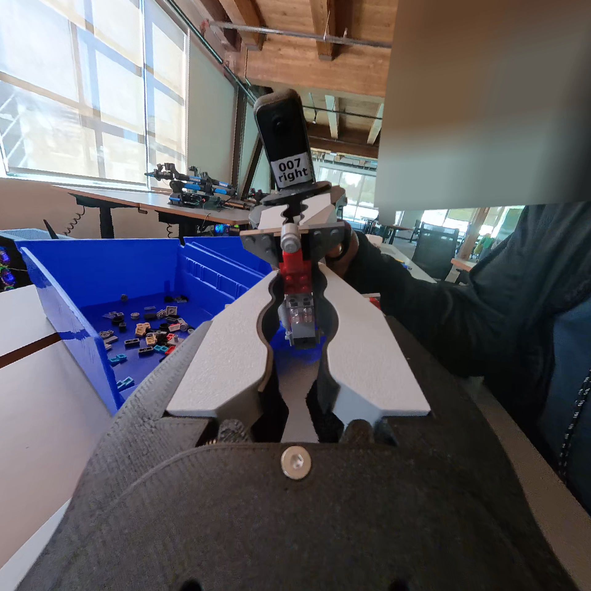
The picture puts the model @ (295, 287) at a depth of 5 inches.
In camera coordinates, the spot at (308, 192) has a depth of 9 inches.
Between the spot at (184, 86) and the bin @ (95, 275), the object deeper in the scene is the spot at (184, 86).
The segment joining the spot at (184, 86) and the spot at (308, 192) has a length of 185 inches.
Seen from the camera, the spot at (103, 158) lies at a depth of 107 inches.
The estimated depth of the spot at (300, 425) from the camera is 10 inches.
Between the spot at (547, 236) and the spot at (104, 202), the greater distance from the camera belongs to the spot at (104, 202).
Seen from the camera, the spot at (9, 466) lies at a depth of 7 inches.
